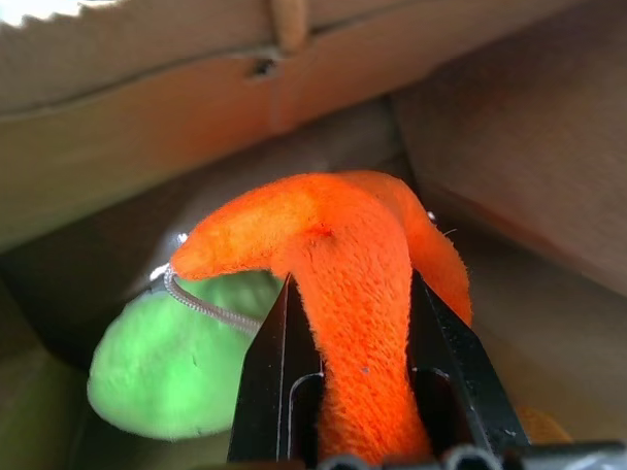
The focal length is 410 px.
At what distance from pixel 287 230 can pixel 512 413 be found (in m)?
0.053

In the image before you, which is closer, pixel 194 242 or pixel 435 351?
pixel 435 351

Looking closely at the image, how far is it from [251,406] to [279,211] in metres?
0.042

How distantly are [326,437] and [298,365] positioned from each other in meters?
0.012

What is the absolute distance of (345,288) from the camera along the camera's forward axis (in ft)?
0.225

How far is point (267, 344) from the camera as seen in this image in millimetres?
70

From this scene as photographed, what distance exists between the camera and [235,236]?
0.312 feet

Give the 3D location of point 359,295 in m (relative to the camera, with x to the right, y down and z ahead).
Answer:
(0.008, 0.010, 0.068)

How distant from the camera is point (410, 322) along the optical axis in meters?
0.071

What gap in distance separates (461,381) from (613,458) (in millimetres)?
21

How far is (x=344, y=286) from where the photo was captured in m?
0.069

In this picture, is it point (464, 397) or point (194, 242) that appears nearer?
point (464, 397)

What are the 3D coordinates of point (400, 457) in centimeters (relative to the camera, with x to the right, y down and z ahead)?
(1.3, 3.2, 5.8)

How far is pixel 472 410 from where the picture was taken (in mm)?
60

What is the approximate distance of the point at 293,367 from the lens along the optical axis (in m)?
0.065

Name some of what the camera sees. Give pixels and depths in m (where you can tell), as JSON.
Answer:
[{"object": "orange plush toy", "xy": [350, 241], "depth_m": 0.075}, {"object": "lime-green plush toy", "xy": [163, 365]}]

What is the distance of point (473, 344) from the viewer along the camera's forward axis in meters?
0.069
